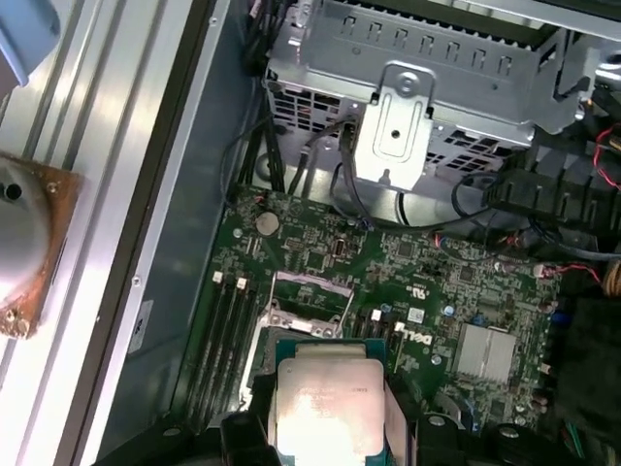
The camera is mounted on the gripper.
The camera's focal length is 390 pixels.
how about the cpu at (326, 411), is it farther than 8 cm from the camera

Yes.

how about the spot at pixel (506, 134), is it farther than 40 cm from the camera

No.

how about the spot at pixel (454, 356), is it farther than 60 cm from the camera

No.

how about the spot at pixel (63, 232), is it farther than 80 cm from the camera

No.

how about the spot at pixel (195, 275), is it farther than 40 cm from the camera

No.

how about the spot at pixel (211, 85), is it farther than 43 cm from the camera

No.

